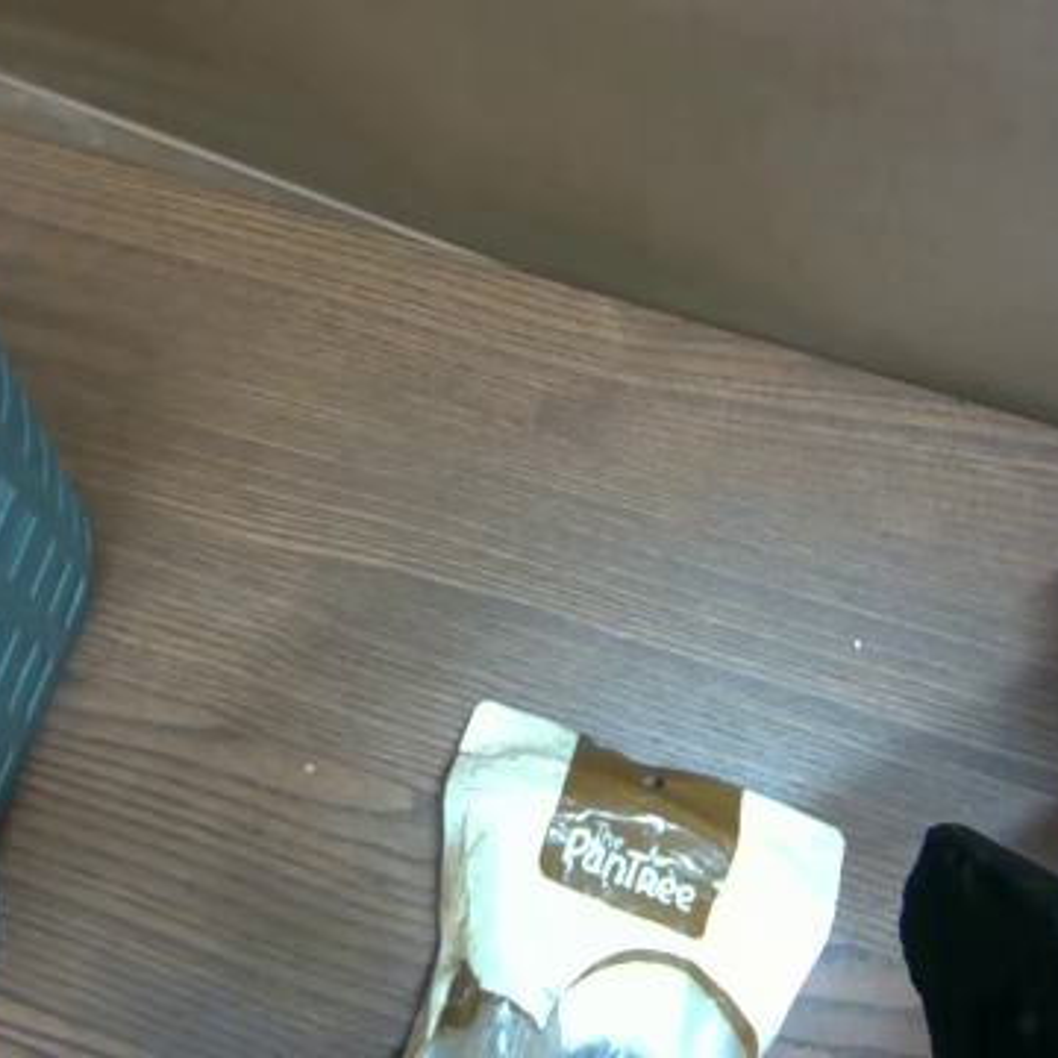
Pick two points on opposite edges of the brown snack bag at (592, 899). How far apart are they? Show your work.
Real span ≈ 14.7 cm
Edge pixels: (445, 878), (826, 934)
Apparent span = √((826 - 445)² + (934 - 878)²) = 385 px
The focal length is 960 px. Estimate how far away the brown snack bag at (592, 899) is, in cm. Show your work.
Distance = focal length · real span / apparent span = 960 · 14.7 / 385 = 36.7 cm
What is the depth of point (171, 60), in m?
0.49
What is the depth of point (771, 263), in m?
0.44
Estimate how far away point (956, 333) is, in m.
0.43
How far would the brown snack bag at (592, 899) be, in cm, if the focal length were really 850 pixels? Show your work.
Distance = focal length · real span / apparent span = 850 · 14.7 / 385 = 32.5 cm
